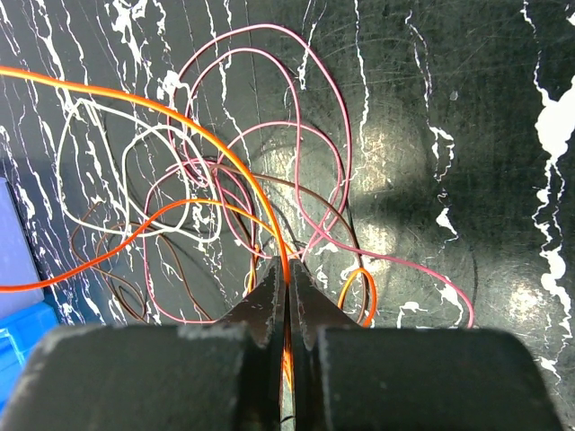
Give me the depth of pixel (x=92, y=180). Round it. 30 centimetres
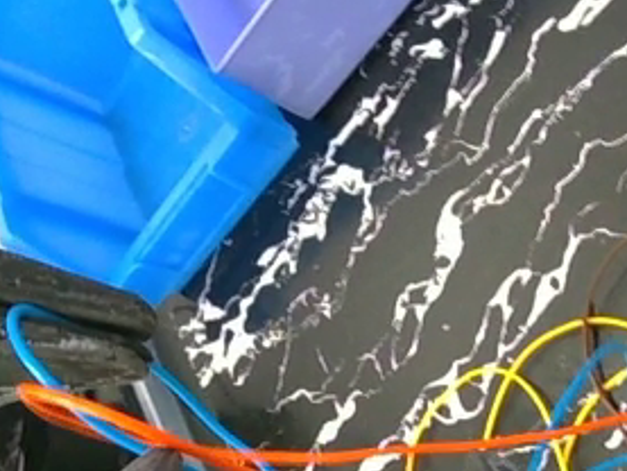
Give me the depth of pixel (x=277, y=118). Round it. 48 centimetres
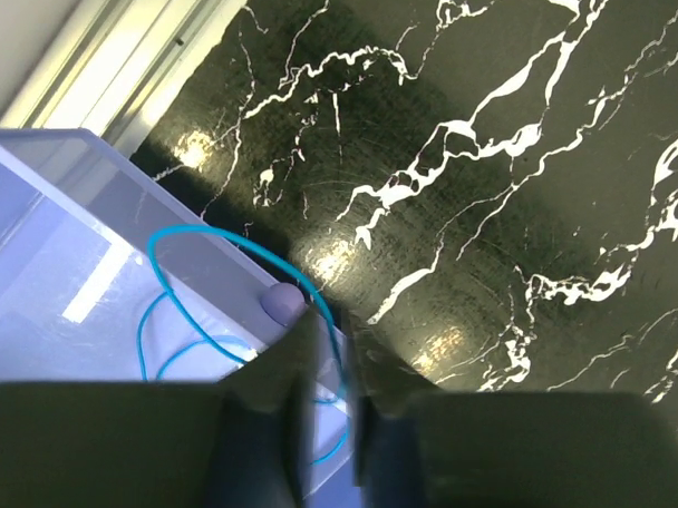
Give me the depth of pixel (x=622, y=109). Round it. 22 centimetres
